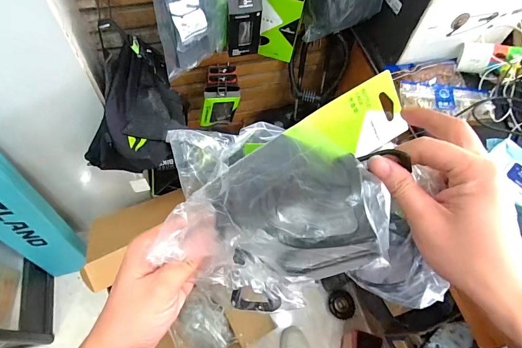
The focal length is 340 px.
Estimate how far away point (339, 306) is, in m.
1.307
